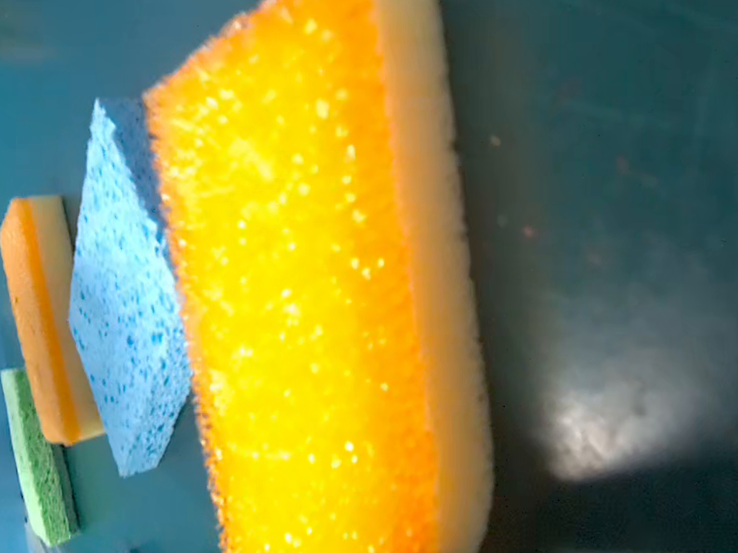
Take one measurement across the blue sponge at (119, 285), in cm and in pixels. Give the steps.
True size ≈ 12.2 cm
Edge pixels: (91, 130), (152, 467)
Apparent size = √((152 - 91)² + (467 - 130)²) = 342 px
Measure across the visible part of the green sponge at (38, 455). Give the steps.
True size ≈ 11.6 cm
Edge pixels: (20, 368), (57, 544)
Apparent size = √((57 - 20)² + (544 - 368)²) = 180 px
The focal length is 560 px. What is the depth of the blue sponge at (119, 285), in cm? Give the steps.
Depth = focal length × true size / apparent size = 560 × 12.2 / 342 = 20.0 cm
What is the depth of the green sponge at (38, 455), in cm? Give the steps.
Depth = focal length × true size / apparent size = 560 × 11.6 / 180 = 36.1 cm
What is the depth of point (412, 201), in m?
0.082
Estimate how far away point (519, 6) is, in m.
0.078
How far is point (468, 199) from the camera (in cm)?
9.0
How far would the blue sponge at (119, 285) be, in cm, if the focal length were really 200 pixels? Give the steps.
Depth = focal length × true size / apparent size = 200 × 12.2 / 342 = 7.1 cm
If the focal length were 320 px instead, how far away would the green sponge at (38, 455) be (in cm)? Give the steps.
Depth = focal length × true size / apparent size = 320 × 11.6 / 180 = 20.6 cm
